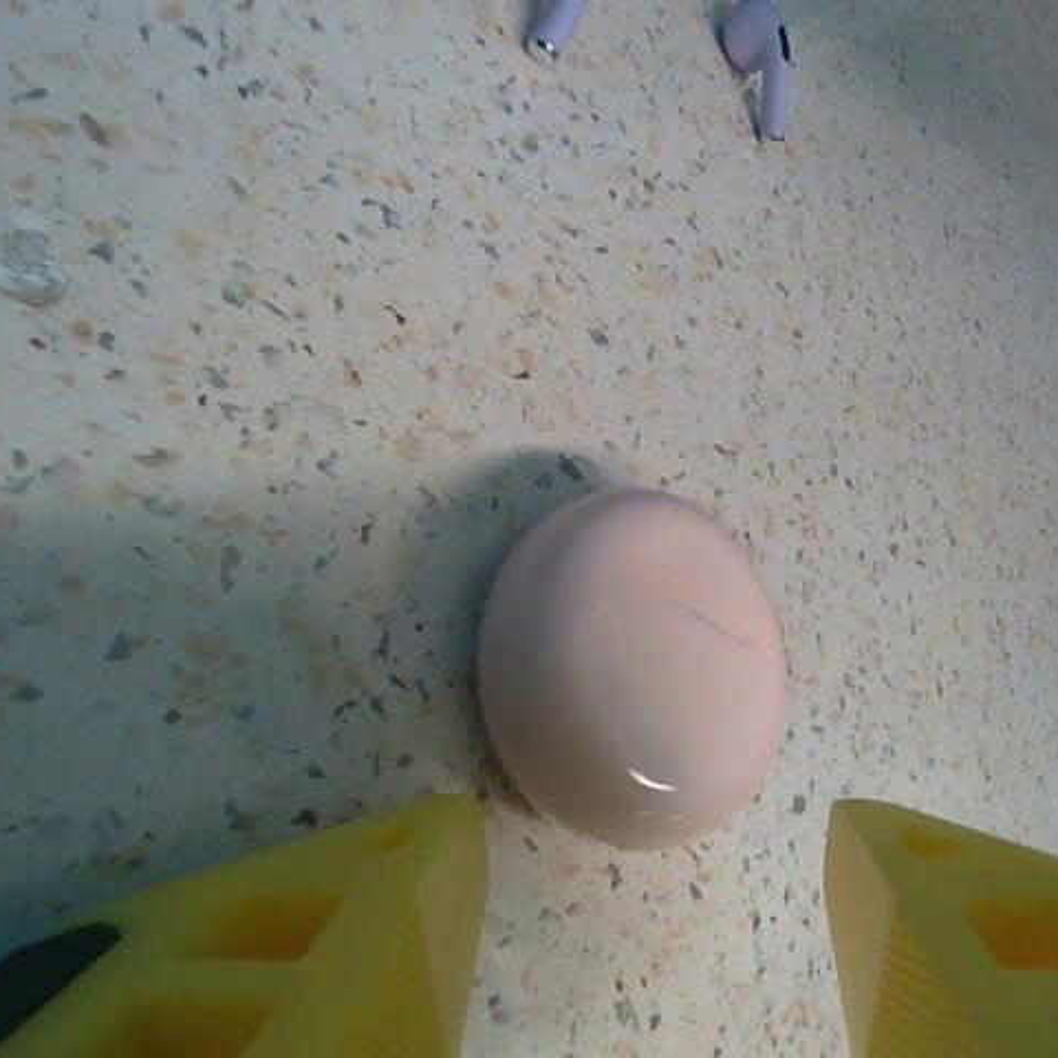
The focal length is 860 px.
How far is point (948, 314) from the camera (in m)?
0.259
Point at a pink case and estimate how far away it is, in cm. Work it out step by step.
Pixel: (633, 695)
Edges: (631, 488), (631, 849)
Span in the image = 849 - 488 = 361 px
True span ~ 4.8 cm
Distance = focal length * true span / span in the image = 860 * 4.8 / 361 = 11.4 cm
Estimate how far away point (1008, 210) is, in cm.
32.4
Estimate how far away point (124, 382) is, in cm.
9.3
